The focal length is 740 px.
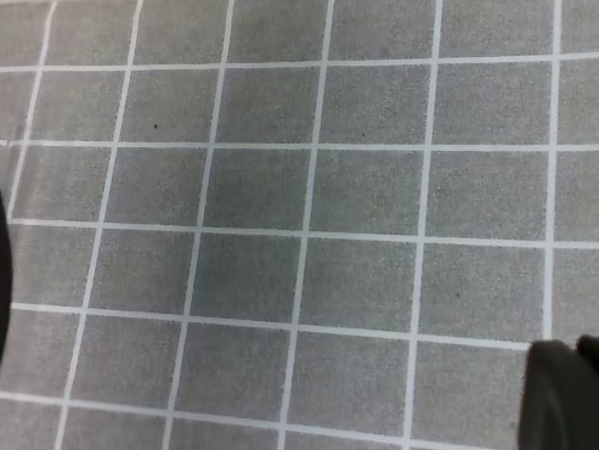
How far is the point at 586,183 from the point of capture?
0.928 ft

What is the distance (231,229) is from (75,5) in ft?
0.492

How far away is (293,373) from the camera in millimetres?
292

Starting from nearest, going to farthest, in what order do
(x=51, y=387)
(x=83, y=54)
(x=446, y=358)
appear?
(x=446, y=358) → (x=51, y=387) → (x=83, y=54)

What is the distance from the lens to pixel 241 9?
1.139 ft

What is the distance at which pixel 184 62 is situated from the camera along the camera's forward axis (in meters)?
0.347

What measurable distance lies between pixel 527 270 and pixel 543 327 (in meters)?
0.022

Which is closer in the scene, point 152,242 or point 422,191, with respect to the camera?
point 422,191

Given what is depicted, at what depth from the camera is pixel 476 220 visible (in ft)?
0.952

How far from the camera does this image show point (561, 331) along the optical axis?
0.270 meters

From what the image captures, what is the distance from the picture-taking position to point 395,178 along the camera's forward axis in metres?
0.304

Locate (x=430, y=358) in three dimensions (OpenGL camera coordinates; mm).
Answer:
(50, -51, -280)

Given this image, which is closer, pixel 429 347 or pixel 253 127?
pixel 429 347

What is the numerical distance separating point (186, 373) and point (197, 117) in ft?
0.379

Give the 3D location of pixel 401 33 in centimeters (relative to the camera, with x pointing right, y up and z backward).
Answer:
(4.4, 8.2, -32.2)

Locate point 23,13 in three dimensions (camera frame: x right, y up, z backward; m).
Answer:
(-0.141, 0.107, -0.381)

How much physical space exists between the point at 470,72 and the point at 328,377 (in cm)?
13.8

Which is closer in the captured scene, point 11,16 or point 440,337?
point 440,337

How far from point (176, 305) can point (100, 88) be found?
0.383ft

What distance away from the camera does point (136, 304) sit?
319mm

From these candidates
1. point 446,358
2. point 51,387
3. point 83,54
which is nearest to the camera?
point 446,358

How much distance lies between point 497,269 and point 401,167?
0.057 metres

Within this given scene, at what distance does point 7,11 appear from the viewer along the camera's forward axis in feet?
1.261
